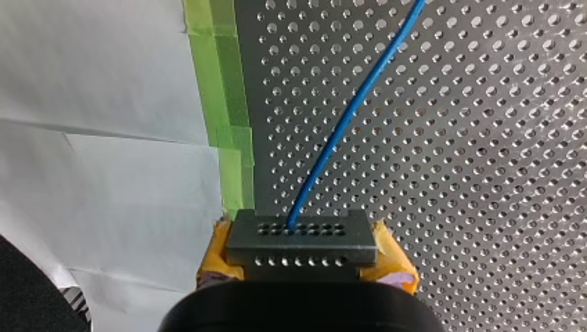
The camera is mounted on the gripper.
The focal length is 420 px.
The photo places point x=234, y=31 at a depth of 40.0 cm.
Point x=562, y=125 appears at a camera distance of 38.2 cm.
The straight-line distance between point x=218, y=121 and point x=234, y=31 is 9.6 cm.
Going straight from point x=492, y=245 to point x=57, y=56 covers 51.8 cm.
